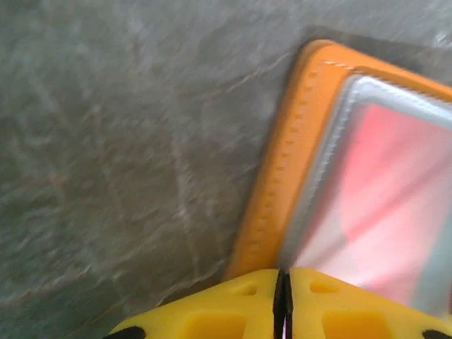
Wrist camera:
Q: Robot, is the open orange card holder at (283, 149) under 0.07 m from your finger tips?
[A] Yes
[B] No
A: A
